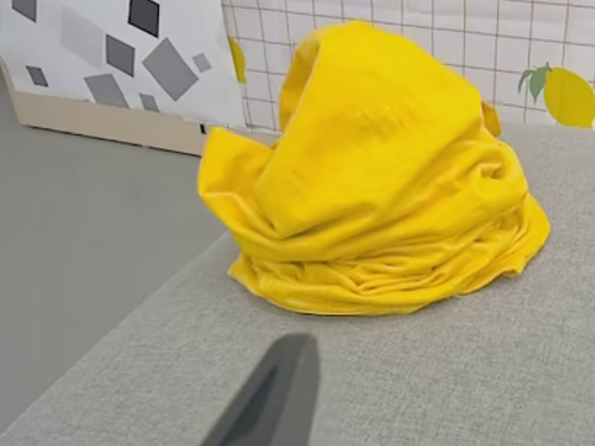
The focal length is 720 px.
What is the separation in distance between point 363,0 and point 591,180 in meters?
0.72

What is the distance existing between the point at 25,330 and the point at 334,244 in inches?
30.92

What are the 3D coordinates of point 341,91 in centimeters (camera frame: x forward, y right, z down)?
(32.1, 2.1, -5.8)

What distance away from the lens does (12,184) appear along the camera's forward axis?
1385mm

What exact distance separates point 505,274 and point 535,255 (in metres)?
0.03

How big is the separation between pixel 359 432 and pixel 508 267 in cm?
11.7

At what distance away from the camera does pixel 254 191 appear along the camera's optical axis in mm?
345

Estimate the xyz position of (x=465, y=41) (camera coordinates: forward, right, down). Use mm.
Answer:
(1030, 244, -263)

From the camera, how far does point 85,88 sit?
142.3 centimetres

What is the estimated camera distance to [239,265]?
390mm

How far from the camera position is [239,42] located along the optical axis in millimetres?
1219

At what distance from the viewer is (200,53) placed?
125.8cm

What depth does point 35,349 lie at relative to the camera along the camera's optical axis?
97.2 centimetres

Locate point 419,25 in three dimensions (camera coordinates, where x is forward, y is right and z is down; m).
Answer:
(1.047, 0.178, -0.286)

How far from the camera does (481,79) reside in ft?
3.40

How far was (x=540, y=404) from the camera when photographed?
0.27 meters
